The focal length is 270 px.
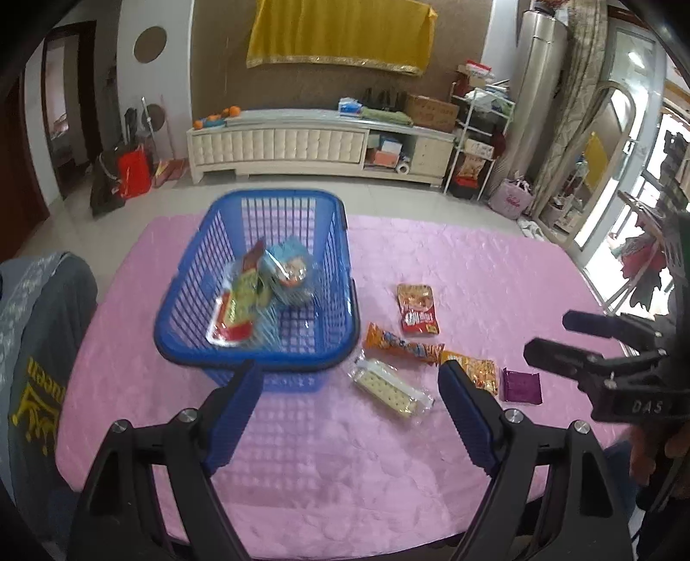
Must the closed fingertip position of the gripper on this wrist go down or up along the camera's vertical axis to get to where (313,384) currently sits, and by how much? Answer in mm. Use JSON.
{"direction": "down", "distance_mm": 65}

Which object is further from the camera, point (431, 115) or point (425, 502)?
point (431, 115)

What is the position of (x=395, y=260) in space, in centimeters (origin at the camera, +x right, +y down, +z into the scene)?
(8.2, -5.1, 46.1)

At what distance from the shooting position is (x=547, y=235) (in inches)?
61.26

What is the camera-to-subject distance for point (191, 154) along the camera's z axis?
4.160 ft

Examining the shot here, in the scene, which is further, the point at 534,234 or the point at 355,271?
the point at 534,234

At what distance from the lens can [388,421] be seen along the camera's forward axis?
10.61 inches

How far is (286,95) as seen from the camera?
4.530 ft

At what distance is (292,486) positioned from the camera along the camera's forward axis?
0.207 meters

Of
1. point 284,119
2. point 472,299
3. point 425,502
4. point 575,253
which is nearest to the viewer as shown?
point 425,502

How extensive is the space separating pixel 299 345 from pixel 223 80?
1876 millimetres

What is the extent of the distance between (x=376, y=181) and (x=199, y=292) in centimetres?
156.8

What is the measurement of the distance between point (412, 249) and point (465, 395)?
16.93 inches

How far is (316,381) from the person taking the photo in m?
0.256

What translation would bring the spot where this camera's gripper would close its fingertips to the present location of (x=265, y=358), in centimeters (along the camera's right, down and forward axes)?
(-5.8, 1.4, 4.4)

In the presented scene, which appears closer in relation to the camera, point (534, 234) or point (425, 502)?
point (425, 502)

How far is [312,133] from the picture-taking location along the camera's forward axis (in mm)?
1330

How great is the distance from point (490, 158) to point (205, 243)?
1.791 m

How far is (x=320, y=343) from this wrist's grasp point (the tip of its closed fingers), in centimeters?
20.4

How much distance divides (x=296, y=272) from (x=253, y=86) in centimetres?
172.9

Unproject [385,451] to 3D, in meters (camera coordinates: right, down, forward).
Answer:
(0.040, 0.174, 0.245)

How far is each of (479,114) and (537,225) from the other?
944mm

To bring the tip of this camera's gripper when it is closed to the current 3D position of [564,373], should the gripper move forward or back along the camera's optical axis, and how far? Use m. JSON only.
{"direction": "back", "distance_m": 0.033}

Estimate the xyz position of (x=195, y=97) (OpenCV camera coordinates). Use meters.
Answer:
(-1.075, -1.339, 1.244)

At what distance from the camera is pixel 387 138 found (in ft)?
4.730

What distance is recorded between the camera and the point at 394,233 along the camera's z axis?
0.516 m

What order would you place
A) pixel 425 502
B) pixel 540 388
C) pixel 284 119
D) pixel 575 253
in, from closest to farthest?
1. pixel 425 502
2. pixel 540 388
3. pixel 284 119
4. pixel 575 253
